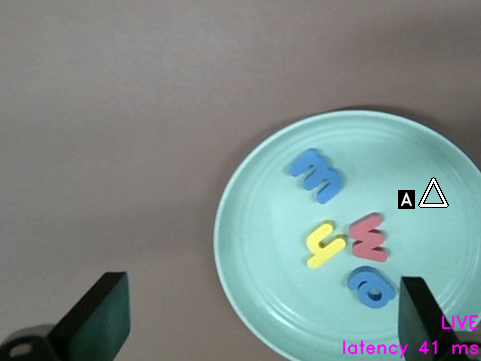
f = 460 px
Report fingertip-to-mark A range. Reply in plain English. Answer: Approximately 194 millimeters.
